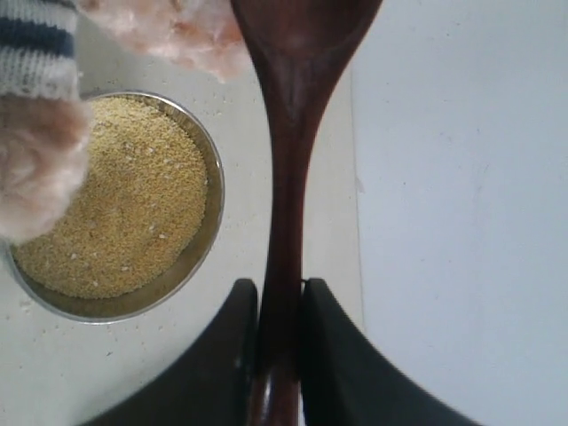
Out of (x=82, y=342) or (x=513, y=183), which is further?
(x=513, y=183)

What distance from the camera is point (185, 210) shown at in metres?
0.306

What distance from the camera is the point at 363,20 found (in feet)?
0.356

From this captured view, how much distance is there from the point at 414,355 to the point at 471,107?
0.344m

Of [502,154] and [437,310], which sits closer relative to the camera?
[502,154]

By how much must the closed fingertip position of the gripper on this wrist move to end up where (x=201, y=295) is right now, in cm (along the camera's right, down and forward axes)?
(-7.2, 5.9, 27.8)

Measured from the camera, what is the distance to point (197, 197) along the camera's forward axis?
30.9 centimetres

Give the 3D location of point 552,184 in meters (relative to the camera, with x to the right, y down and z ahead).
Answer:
(0.251, -0.010, 0.410)

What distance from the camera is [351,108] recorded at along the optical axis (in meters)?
0.528

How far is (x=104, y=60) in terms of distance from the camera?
29.7 centimetres

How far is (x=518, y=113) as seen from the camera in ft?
1.346

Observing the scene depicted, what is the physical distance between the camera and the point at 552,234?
0.424 meters

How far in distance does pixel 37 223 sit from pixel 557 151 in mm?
420

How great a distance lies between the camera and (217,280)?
41.0 cm

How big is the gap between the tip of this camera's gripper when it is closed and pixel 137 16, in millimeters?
98

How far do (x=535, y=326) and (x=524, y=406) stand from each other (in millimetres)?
114

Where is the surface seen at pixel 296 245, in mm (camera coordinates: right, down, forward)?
(4, 12, 103)

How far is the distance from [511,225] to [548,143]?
0.092 m

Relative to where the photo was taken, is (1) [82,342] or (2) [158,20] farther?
(1) [82,342]

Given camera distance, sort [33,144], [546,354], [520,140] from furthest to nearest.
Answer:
1. [546,354]
2. [520,140]
3. [33,144]

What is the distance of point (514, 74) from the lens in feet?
1.320

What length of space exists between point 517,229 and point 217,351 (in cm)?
44.2

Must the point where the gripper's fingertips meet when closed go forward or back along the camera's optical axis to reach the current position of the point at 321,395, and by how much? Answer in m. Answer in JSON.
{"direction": "back", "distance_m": 0.035}

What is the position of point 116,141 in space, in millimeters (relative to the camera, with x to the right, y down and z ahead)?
(-103, -33, 273)

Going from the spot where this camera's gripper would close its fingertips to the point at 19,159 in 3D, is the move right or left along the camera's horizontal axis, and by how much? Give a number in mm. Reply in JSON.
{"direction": "left", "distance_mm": 72}

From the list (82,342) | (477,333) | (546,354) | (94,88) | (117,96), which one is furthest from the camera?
(477,333)

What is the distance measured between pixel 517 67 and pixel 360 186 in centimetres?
22.4
